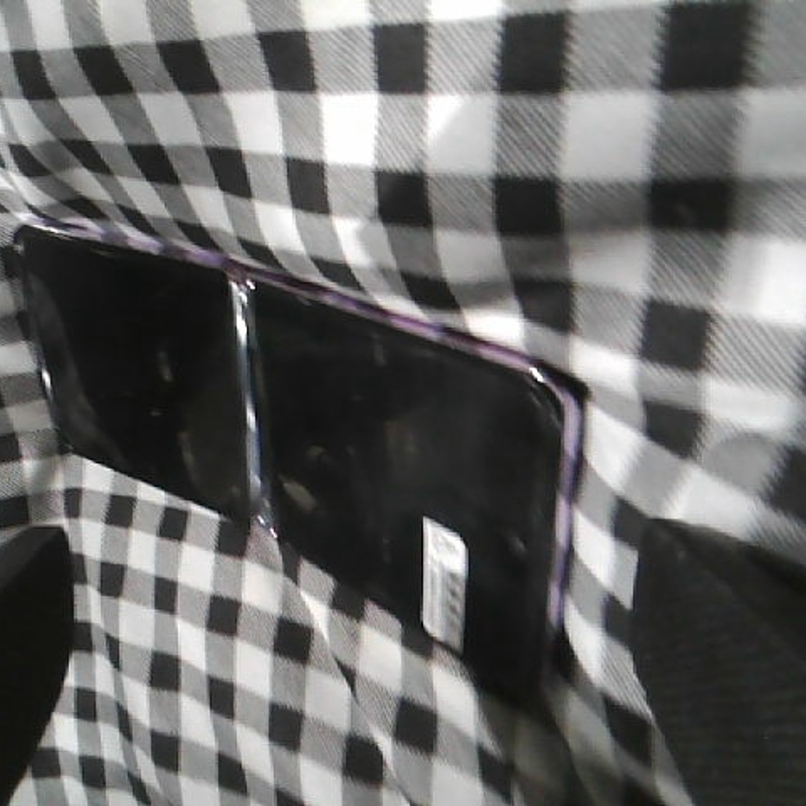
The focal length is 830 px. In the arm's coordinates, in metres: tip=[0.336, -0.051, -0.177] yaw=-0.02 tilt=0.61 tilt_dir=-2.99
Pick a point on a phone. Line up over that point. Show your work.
Phone: pixel (308, 444)
Going straight down, the gripper lands at: (492, 454)
Gap right in the image: about -0.047 m
Gap up in the image: about -0.017 m
Image right, in the arm's axes = (cos(yaw), sin(yaw)) = (cos(-0.02), sin(-0.02)) = (1.000, -0.020)
Image up, in the arm's axes = (-sin(yaw), cos(yaw)) = (0.020, 1.000)
Move = gap right * image right + gap up * image up = -0.047 * (1.000, -0.020) + (-0.017) * (0.020, 1.000) = (-0.047, -0.016) m
Target = tip + move = (0.336, -0.051) + (-0.047, -0.016) = (0.289, -0.067) m
Distance to move = sqrt((-0.047)^2 + (-0.016)^2) = 0.050 m
Already lined up (within 0.02 m)? 0.050 >= 0.02, so no
